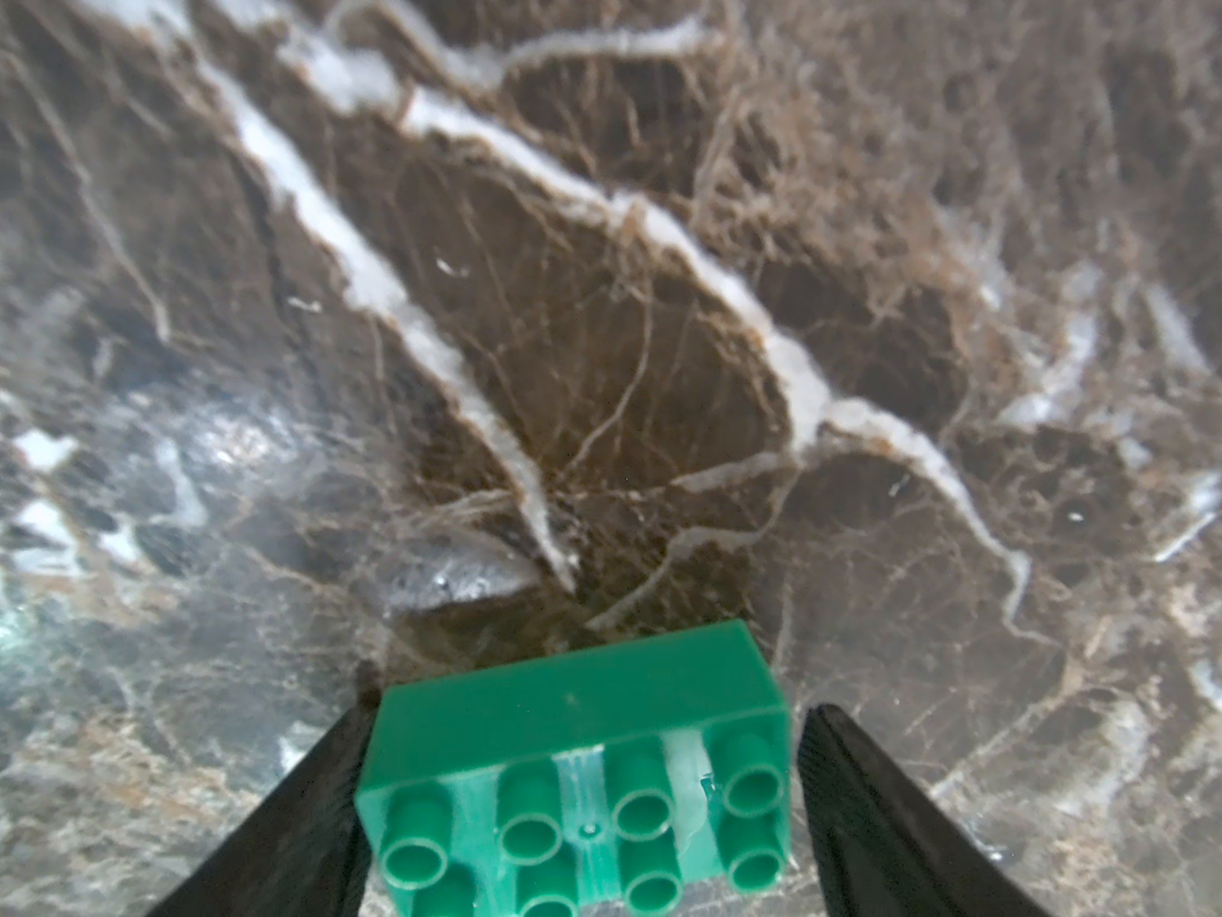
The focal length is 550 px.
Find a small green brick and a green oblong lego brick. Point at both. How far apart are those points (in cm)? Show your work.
Small green brick: pixel (564, 782), depth ≈ 7.8 cm
Green oblong lego brick: pixel (417, 837), depth ≈ 7.2 cm
Difference across the image ≈ 1.9 cm
Depth difference = 7.8 - 7.2 = 0.6 cm
Total distance = sqrt(difference across the image^2 + depth difference^2) = sqrt(1.9^2 + 0.6^2) = 2.0 cm
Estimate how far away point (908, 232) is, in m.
0.079
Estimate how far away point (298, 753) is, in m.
0.097
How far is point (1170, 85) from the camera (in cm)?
7.6
